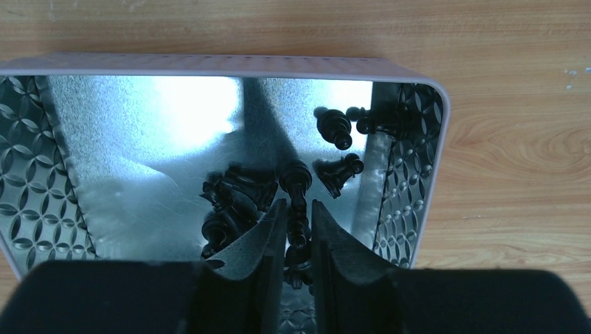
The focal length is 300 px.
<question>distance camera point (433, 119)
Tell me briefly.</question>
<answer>Point (433, 119) sits 11.8 cm from the camera.</answer>
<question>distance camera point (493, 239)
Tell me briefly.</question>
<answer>Point (493, 239) sits 20.9 cm from the camera.</answer>
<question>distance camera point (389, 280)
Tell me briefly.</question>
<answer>Point (389, 280) sits 3.3 cm from the camera.</answer>
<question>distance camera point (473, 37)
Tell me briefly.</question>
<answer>Point (473, 37) sits 14.6 cm from the camera.</answer>
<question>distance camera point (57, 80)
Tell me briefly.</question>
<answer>Point (57, 80) sits 13.4 cm from the camera.</answer>
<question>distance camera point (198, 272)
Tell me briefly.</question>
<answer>Point (198, 272) sits 3.3 cm from the camera.</answer>
